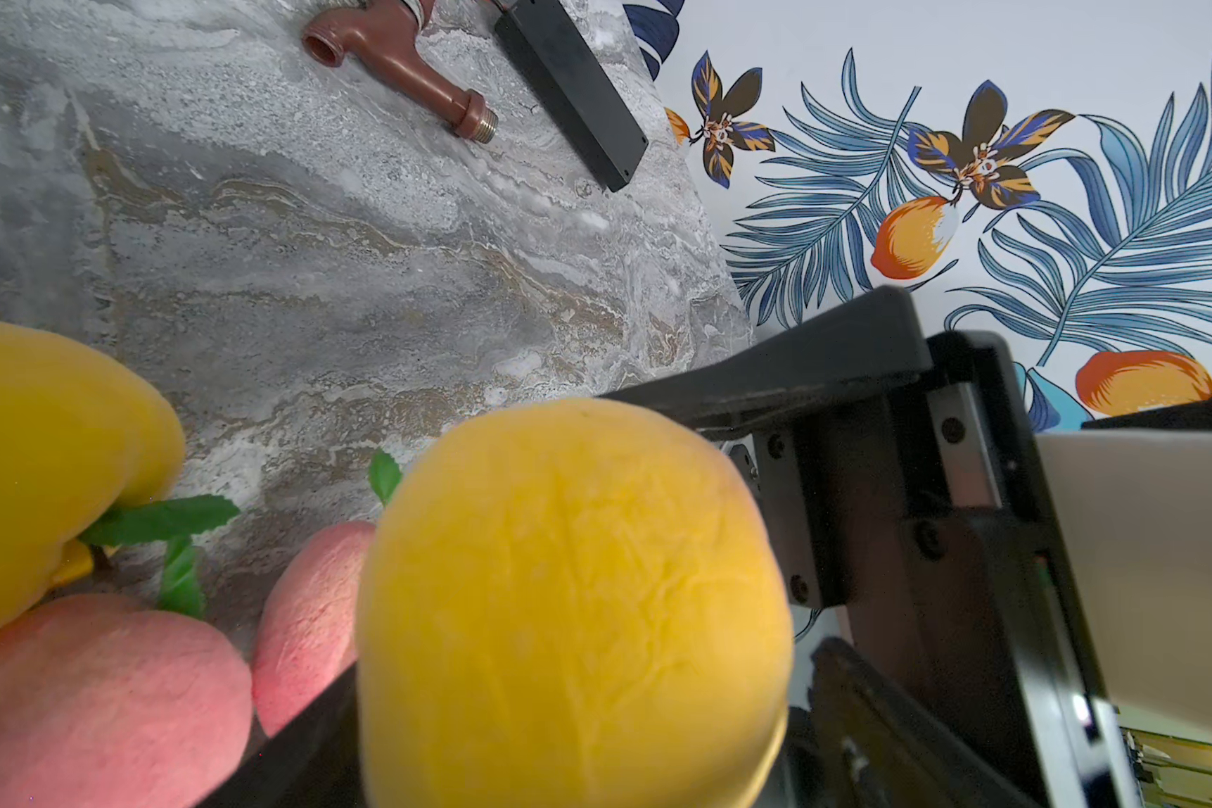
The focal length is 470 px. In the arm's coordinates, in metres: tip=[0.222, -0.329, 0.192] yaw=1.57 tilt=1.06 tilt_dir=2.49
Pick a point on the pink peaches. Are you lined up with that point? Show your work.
Pink peaches: pixel (94, 717)
Going straight down, the gripper lands at: (322, 608)
Error right in the picture ≈ -0.068 m
Error up in the picture ≈ -0.017 m
Picture right, in the arm's axes = (cos(yaw), sin(yaw)) = (cos(1.57), sin(1.57)) = (0.001, 1.000)
Picture up, in the arm's axes = (-sin(yaw), cos(yaw)) = (-1.000, 0.001)
Move = error right * picture right + error up * picture up = -0.068 * (0.001, 1.000) + (-0.017) * (-1.000, 0.001) = (0.017, -0.068) m
New position = tip + move = (0.222, -0.329) + (0.017, -0.068) = (0.239, -0.397) m
Distance to move = sqrt(0.017^2 + (-0.068)^2) = 0.070 m
Lined up (within 0.02 m)? 0.070 >= 0.02, so no
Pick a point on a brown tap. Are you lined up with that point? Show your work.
Brown tap: pixel (400, 70)
Going straight down, the gripper lands at: (322, 608)
Error right in the picture ≈ -0.010 m (as if seen from straight overhead; perspective puts the point's pixel right of the landing spot)
Error up in the picture ≈ 0.267 m
Picture right, in the arm's axes = (cos(yaw), sin(yaw)) = (cos(1.57), sin(1.57)) = (0.001, 1.000)
Picture up, in the arm's axes = (-sin(yaw), cos(yaw)) = (-1.000, 0.001)
Move = error right * picture right + error up * picture up = -0.010 * (0.001, 1.000) + 0.267 * (-1.000, 0.001) = (-0.267, -0.010) m
New position = tip + move = (0.222, -0.329) + (-0.267, -0.010) = (-0.045, -0.339) m
Distance to move = sqrt((-0.267)^2 + (-0.010)^2) = 0.267 m
Lined up (within 0.02 m)? 0.267 >= 0.02, so no
